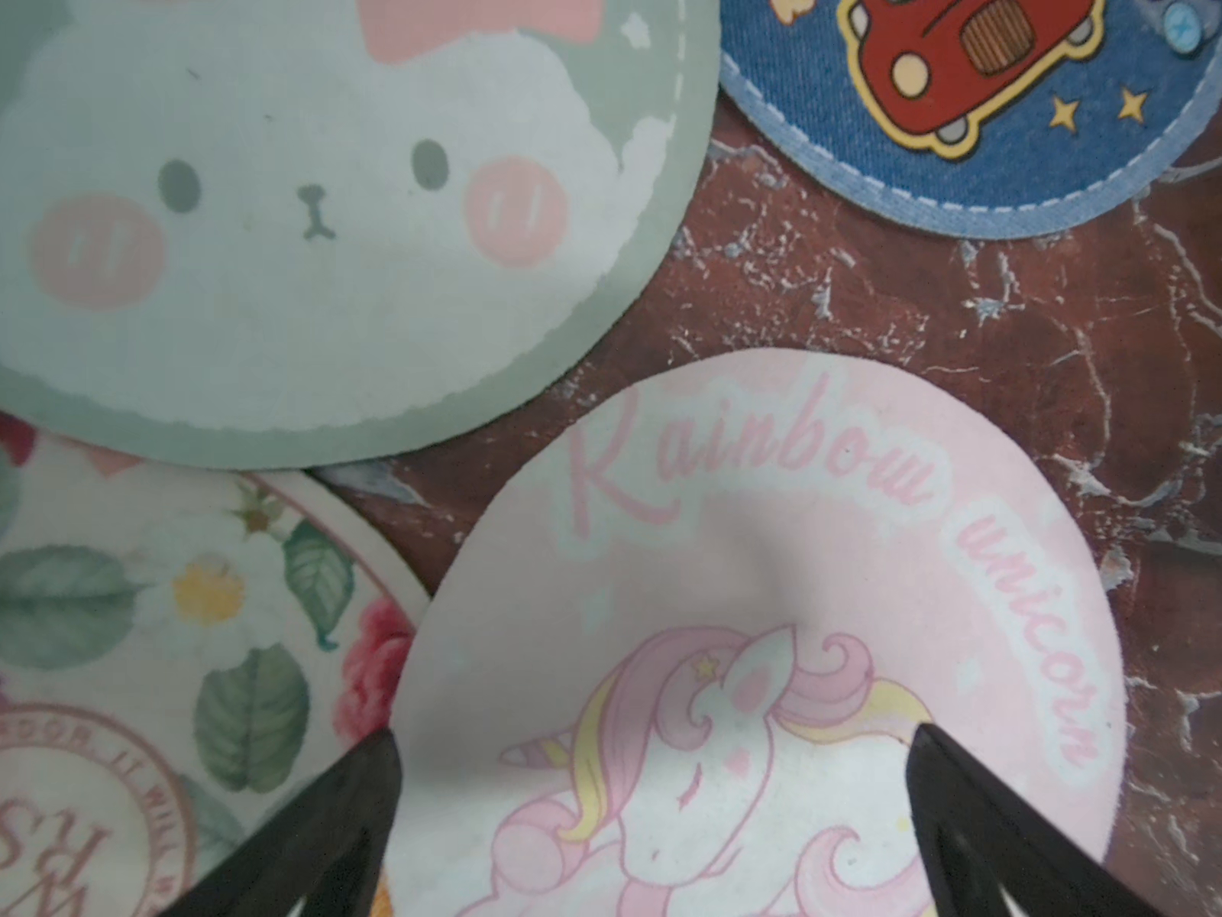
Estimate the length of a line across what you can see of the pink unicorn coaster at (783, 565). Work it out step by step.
True size ≈ 17.3 cm
Edge pixels: (420, 633), (1115, 633)
Size in pixels = 1115 - 420 = 695 px
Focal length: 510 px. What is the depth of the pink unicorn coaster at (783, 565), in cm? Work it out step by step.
Distance from the camera = focal length × true size / size in pixels = 510 × 17.3 / 695 = 12.7 cm
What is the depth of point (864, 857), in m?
0.12
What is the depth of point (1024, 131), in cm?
13.0
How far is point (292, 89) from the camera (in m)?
0.10
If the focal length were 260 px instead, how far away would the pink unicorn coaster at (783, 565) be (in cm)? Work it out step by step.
Distance from the camera = focal length × true size / size in pixels = 260 × 17.3 / 695 = 6.5 cm
